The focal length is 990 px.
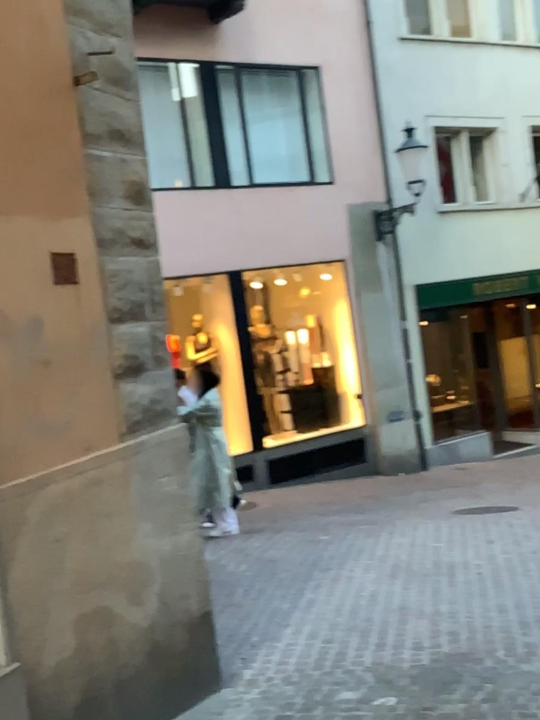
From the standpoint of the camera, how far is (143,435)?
4.79m

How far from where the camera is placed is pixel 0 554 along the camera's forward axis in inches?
148

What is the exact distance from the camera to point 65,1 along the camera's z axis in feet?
14.7

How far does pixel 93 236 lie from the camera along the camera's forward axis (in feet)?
14.9

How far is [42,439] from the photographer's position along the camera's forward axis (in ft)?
13.3

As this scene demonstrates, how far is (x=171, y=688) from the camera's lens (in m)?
4.83

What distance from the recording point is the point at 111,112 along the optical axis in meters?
4.73
